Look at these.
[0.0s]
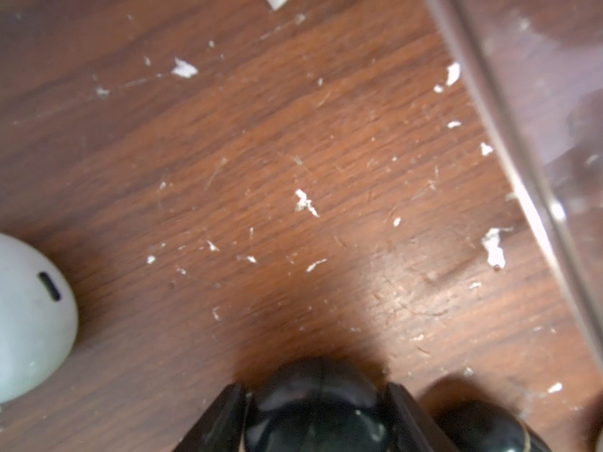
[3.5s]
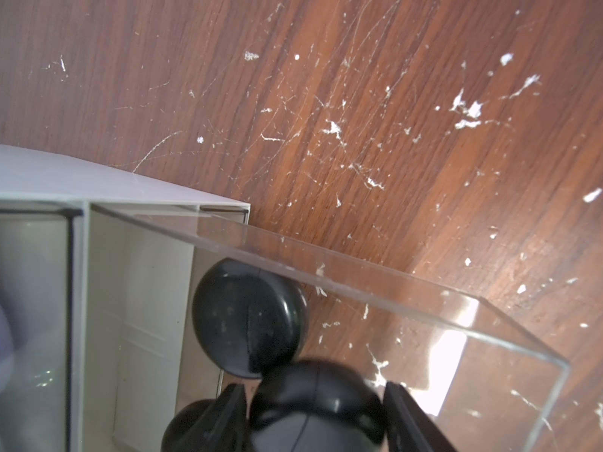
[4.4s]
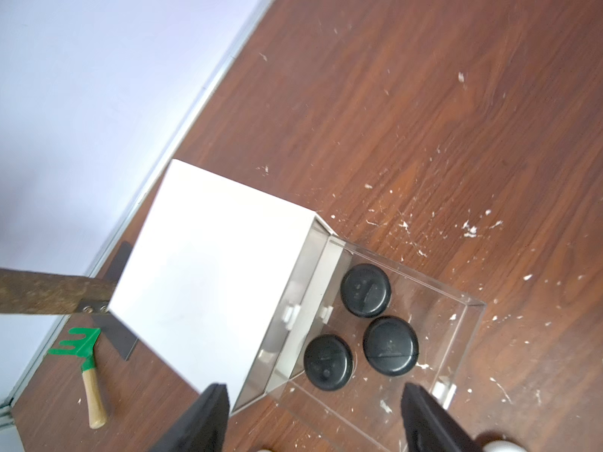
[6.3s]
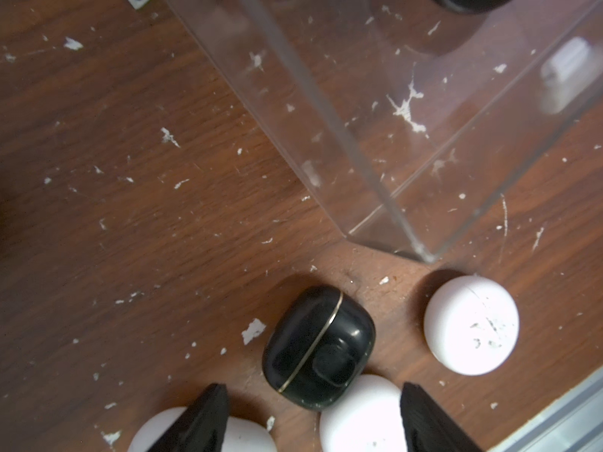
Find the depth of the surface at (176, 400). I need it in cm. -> 12.4
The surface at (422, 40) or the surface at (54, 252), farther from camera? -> surface at (422, 40)
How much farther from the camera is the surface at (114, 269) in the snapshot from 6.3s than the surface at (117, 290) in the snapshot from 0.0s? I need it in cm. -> 3.5
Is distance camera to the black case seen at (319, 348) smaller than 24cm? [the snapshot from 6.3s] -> Yes
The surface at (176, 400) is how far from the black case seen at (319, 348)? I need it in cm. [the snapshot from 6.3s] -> 7.7
